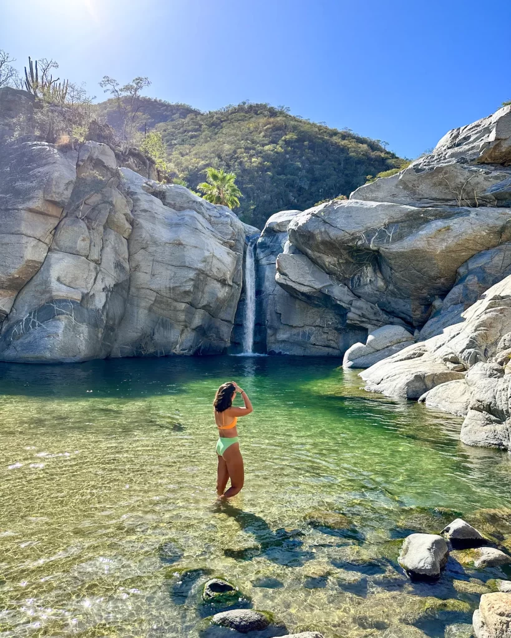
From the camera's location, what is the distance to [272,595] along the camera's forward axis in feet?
15.6

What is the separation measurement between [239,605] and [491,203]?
30301mm

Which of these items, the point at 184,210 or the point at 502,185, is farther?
the point at 184,210

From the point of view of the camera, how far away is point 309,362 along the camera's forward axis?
3134 cm

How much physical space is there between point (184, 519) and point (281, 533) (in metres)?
1.40

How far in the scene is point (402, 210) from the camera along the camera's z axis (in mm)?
28562

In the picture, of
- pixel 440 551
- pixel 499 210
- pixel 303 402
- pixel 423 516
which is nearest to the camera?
pixel 440 551

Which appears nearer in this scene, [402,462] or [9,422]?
[402,462]

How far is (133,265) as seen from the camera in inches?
1272

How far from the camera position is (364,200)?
31.3 metres

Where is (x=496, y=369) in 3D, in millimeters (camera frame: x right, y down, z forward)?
(6703, 1415, 12633)

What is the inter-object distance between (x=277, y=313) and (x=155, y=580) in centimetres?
3319

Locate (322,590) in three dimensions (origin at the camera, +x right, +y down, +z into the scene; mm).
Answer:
(723, 2923, 4871)

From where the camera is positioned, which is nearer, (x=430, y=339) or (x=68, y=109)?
(x=430, y=339)

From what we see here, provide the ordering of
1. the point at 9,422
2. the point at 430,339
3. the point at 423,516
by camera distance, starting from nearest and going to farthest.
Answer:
1. the point at 423,516
2. the point at 9,422
3. the point at 430,339

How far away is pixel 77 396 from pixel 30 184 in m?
17.5

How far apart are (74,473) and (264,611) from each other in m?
5.06

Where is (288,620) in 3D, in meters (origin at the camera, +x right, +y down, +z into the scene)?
(0.32, 2.91, 4.38)

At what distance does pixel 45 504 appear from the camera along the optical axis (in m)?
6.86

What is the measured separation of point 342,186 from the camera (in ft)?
246

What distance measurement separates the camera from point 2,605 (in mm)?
4430

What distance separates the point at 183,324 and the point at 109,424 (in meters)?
21.7

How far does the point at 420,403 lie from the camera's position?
630 inches
